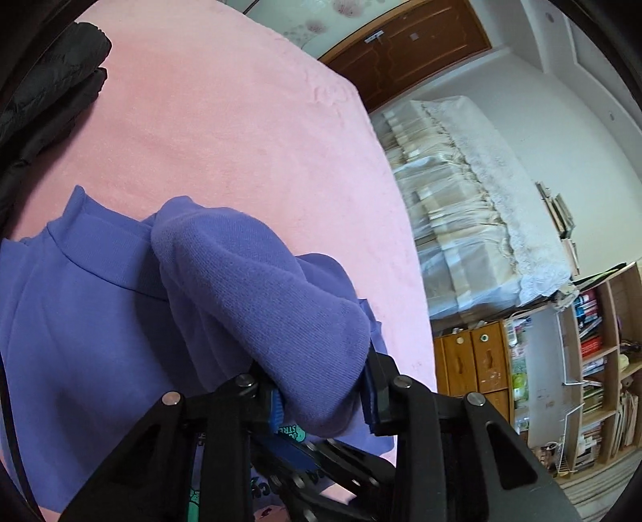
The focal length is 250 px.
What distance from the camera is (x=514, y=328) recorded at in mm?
970

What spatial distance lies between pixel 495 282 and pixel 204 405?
1.121m

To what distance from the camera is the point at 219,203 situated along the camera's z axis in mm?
251

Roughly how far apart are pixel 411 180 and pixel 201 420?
1.367 meters

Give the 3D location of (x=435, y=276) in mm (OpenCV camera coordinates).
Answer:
(536, 23, 1066)

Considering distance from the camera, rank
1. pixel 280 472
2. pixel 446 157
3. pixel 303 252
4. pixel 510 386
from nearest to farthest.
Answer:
pixel 280 472 → pixel 303 252 → pixel 510 386 → pixel 446 157

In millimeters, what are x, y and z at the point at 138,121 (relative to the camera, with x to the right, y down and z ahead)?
(-217, -178, 192)

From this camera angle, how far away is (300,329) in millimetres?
85

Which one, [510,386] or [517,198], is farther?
[517,198]

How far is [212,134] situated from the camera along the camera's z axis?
27.4cm

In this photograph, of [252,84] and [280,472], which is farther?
[252,84]

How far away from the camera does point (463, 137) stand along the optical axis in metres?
1.172

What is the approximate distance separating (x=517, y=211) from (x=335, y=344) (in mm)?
1352

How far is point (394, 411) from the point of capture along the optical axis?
68 mm

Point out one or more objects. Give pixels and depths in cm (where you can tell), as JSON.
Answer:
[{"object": "wooden bookshelf", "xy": [602, 361]}, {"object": "pink bed cover", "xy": [240, 120], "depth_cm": 32.4}, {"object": "small wooden cabinet", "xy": [469, 361], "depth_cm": 94.5}, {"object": "black padded jacket", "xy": [52, 92]}, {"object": "purple sweatshirt", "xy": [80, 321]}]

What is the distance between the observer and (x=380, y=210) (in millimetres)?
571

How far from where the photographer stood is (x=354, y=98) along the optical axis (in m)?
0.895

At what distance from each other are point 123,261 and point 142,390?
10.0 centimetres
